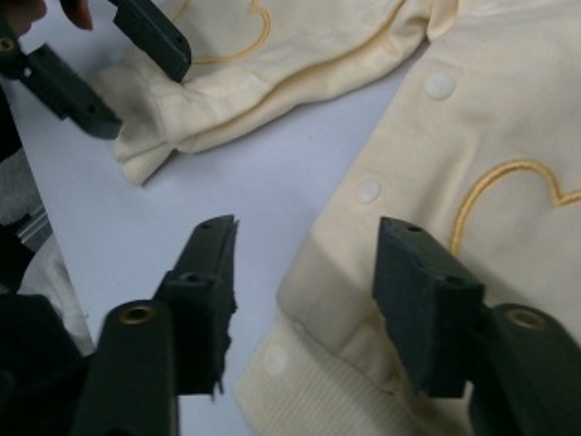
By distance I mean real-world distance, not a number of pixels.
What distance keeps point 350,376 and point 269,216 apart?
8.7 cm

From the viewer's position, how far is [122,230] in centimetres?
19.6

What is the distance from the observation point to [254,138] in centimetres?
19.1

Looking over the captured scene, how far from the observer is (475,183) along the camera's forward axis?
4.74 inches

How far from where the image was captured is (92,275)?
0.19 meters

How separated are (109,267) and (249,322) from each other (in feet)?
0.27

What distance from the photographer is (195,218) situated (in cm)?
18.3

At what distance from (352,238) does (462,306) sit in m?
0.04

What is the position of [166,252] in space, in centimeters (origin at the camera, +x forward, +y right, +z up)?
(18.0, -5.7, -1.6)

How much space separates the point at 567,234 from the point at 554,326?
0.184ft

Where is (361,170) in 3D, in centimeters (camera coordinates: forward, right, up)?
(12.3, 2.1, 1.5)

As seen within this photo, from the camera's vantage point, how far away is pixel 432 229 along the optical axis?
0.11 meters

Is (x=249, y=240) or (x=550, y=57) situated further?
(x=249, y=240)

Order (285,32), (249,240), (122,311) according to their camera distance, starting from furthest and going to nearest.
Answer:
1. (285,32)
2. (249,240)
3. (122,311)

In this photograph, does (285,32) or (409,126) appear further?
(285,32)

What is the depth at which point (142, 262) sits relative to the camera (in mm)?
182

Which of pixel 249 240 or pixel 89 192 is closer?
pixel 249 240

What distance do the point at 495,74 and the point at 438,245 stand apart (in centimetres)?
7.7

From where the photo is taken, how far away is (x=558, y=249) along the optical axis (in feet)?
0.36

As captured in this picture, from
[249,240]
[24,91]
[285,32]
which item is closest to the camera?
[249,240]

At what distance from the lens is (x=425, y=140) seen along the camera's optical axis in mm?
130

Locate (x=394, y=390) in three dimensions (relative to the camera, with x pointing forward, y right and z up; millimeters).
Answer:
(93, 24, -40)
